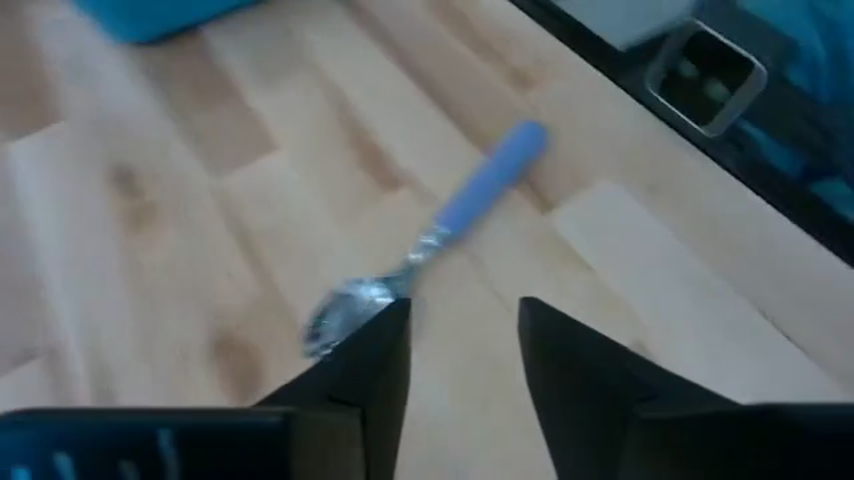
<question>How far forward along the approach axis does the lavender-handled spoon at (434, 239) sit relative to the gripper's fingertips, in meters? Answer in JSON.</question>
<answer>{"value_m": 0.099}</answer>
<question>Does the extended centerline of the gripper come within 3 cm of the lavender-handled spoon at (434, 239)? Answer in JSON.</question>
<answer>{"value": true}</answer>
